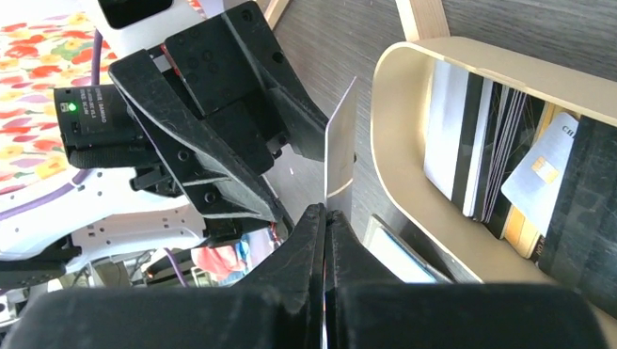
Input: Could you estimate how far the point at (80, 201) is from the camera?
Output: 0.42 m
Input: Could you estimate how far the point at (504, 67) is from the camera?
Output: 0.16 m
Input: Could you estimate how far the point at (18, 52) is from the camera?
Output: 0.57 m
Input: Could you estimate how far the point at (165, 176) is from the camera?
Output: 0.38 m
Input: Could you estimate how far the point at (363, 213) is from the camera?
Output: 0.40 m
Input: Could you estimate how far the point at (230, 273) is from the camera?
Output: 1.27 m
